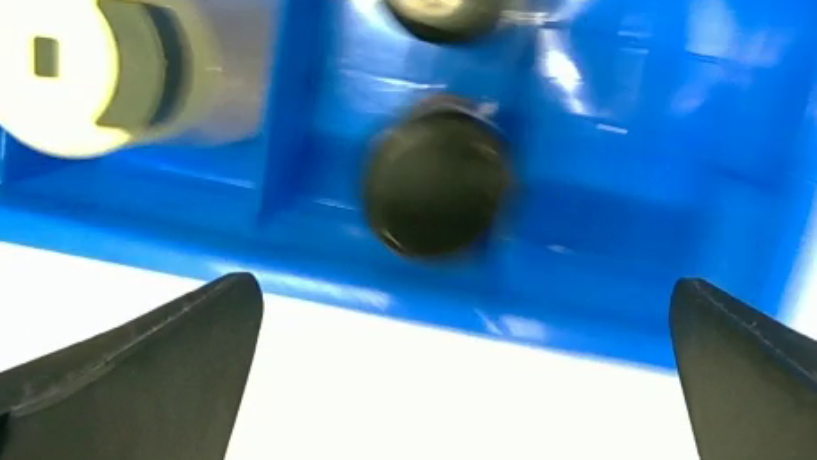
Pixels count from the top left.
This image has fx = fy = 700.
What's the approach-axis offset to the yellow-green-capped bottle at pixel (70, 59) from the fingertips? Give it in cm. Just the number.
4.7
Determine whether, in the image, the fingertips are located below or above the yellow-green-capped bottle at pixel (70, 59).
below
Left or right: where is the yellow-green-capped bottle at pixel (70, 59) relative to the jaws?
left
